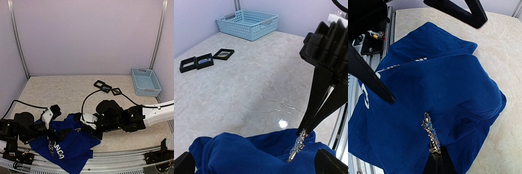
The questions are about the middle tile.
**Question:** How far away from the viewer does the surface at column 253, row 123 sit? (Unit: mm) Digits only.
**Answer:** 335

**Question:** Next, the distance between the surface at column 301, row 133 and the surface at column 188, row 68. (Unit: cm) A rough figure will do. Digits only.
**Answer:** 51

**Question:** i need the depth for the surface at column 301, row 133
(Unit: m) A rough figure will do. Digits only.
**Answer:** 0.14

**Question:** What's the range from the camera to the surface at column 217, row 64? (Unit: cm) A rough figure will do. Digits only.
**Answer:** 53

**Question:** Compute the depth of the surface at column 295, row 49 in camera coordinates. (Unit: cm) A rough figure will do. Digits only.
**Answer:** 57

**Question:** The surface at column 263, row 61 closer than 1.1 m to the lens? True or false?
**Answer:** true

